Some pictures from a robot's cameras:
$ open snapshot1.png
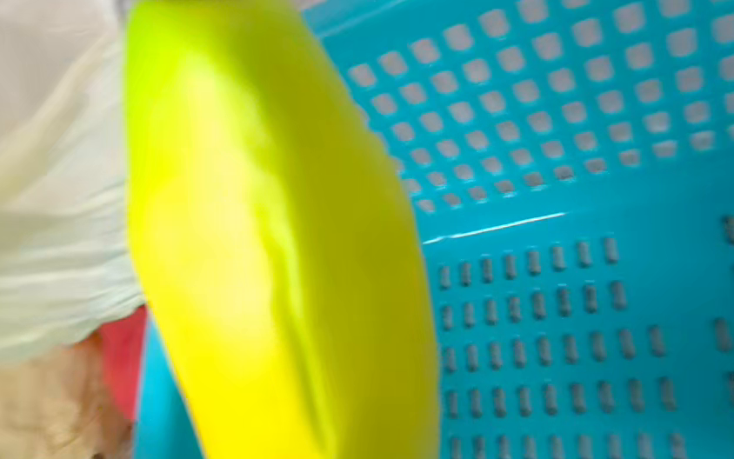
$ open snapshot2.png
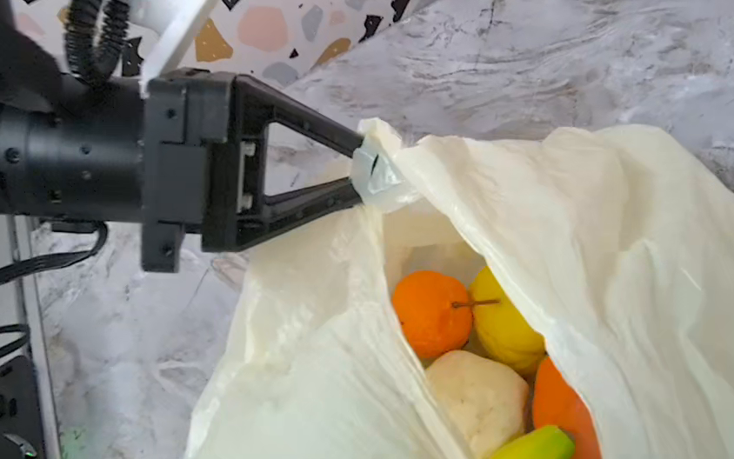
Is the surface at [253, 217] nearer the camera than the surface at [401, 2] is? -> yep
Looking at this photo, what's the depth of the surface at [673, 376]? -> 21.8 centimetres
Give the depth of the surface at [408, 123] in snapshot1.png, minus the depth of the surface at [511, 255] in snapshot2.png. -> -3.3 centimetres
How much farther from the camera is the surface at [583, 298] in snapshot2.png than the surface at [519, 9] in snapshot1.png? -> 7.1 centimetres
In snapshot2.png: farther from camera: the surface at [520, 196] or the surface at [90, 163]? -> the surface at [520, 196]
